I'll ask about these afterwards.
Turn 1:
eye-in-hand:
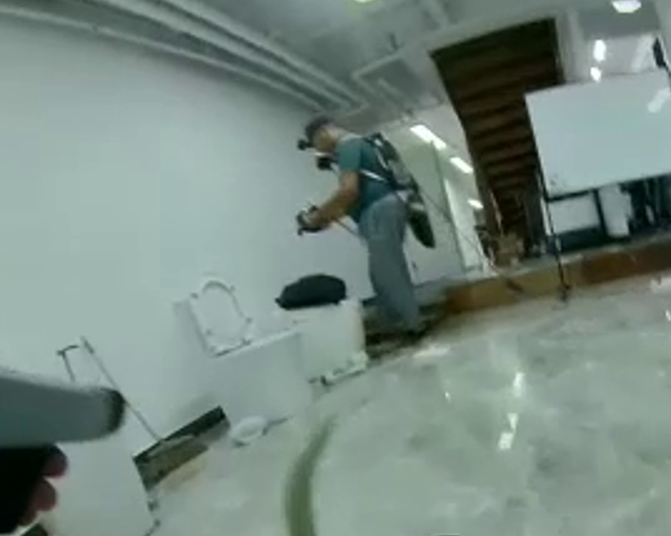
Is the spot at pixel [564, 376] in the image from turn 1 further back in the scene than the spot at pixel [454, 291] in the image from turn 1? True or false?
False.
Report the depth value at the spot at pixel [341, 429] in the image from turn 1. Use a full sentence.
The z-distance from the camera to the spot at pixel [341, 429] in the image from turn 1 is 4.4 feet.
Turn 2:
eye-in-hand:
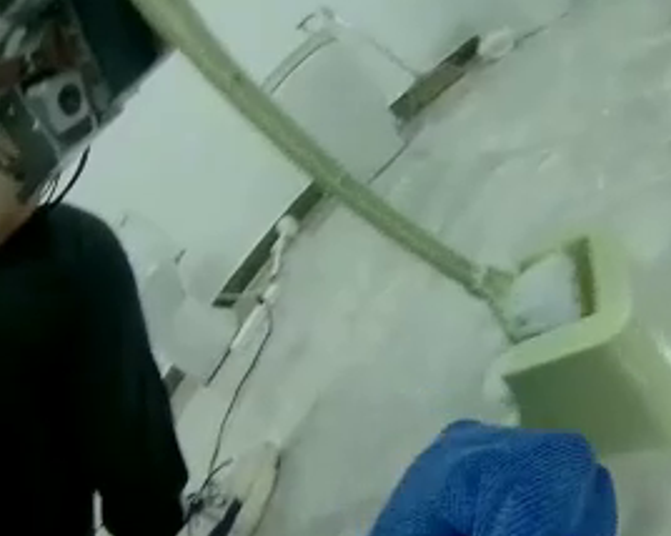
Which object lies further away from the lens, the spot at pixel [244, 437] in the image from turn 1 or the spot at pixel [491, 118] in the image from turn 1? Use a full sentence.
Checking the spot at pixel [244, 437] in the image from turn 1 against the spot at pixel [491, 118] in the image from turn 1, the farther from the camera turns out to be the spot at pixel [491, 118] in the image from turn 1.
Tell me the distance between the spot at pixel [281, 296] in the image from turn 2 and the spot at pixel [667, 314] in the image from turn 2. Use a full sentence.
The vector from the spot at pixel [281, 296] in the image from turn 2 to the spot at pixel [667, 314] in the image from turn 2 has a length of 3.5 feet.
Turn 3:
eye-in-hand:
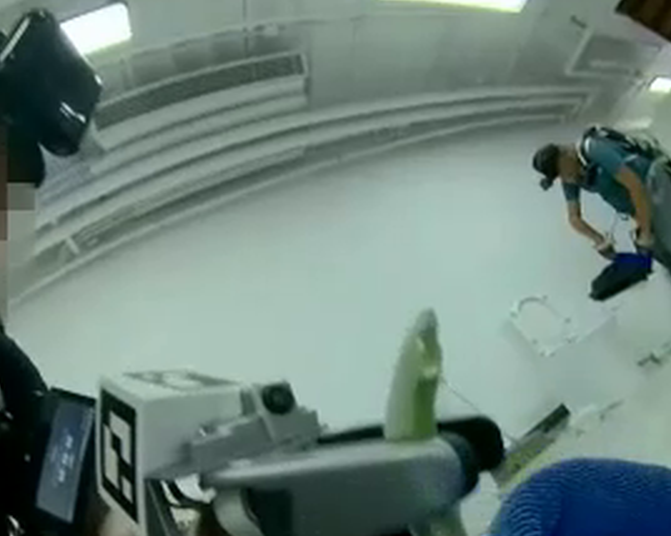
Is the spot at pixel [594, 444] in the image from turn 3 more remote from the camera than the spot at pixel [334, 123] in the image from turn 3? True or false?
False.
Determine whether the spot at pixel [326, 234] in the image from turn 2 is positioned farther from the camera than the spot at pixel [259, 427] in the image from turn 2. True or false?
True.
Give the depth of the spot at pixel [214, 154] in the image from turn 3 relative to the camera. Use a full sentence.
The camera is separated from the spot at pixel [214, 154] in the image from turn 3 by 8.3 feet.
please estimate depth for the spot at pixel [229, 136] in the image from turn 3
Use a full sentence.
The estimated depth of the spot at pixel [229, 136] in the image from turn 3 from the camera is 8.0 feet.
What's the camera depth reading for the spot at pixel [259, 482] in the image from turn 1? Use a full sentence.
From the lens, the spot at pixel [259, 482] in the image from turn 1 is about 3.8 feet away.
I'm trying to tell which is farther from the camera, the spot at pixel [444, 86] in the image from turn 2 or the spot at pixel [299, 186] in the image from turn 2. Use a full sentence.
Checking the spot at pixel [444, 86] in the image from turn 2 against the spot at pixel [299, 186] in the image from turn 2, the farther from the camera turns out to be the spot at pixel [299, 186] in the image from turn 2.
